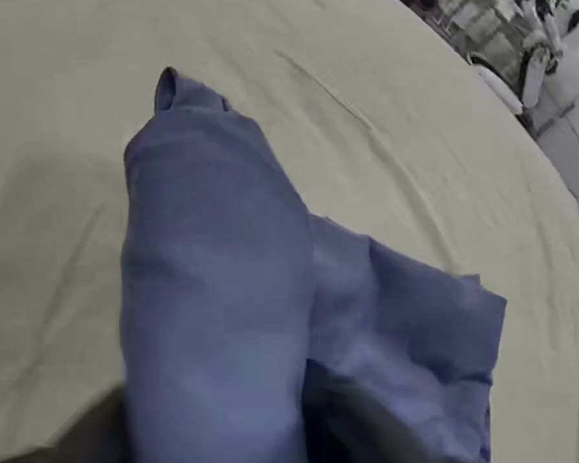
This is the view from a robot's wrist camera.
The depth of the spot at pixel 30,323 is 4.7 inches.
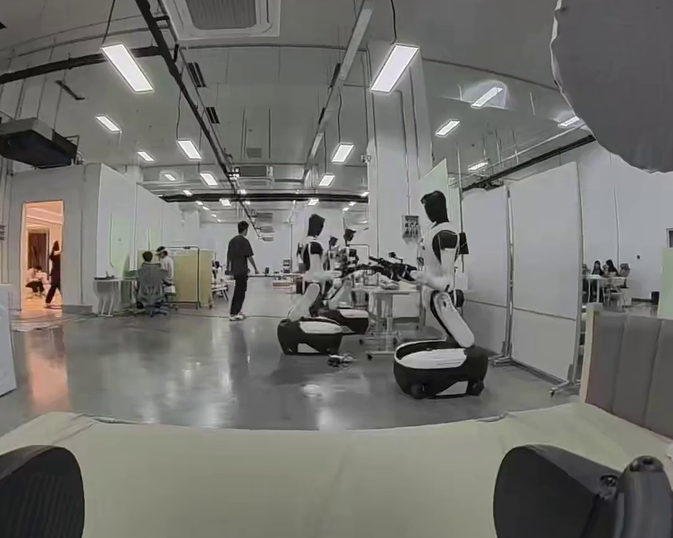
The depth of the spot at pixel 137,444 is 33.6 inches.
